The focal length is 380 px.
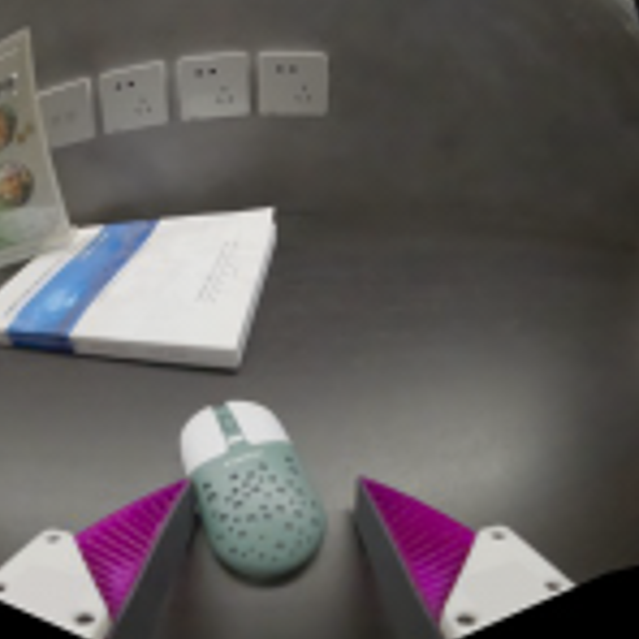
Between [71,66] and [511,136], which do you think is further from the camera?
[511,136]

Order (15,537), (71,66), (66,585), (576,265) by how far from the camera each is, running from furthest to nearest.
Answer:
(576,265), (71,66), (15,537), (66,585)

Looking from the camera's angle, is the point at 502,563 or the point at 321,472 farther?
the point at 321,472

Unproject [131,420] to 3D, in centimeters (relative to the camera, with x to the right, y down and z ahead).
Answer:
(-12.4, 6.7, 22.4)

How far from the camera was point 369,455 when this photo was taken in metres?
0.22

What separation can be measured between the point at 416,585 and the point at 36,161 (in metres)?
0.51

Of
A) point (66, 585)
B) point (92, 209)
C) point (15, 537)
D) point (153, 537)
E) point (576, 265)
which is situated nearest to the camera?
point (66, 585)

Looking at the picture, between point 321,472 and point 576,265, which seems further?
point 576,265

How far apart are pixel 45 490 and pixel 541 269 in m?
0.59

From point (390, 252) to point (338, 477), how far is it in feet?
1.00

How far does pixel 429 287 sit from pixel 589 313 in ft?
0.75

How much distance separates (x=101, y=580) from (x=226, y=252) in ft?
1.07

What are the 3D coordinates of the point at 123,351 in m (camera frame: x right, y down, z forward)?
(-0.151, 0.024, 0.264)

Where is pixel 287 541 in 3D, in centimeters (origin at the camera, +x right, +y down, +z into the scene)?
(-1.1, 9.3, 13.8)

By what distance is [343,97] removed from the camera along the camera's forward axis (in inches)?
17.42

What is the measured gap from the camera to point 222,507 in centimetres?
14.4

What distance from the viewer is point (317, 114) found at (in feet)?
1.48

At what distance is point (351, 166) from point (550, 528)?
48.6 cm

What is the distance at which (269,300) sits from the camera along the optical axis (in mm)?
349

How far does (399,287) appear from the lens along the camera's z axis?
0.38m

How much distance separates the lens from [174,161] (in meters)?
0.45

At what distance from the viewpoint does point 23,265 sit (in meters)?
0.40

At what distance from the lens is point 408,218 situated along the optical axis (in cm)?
54.3
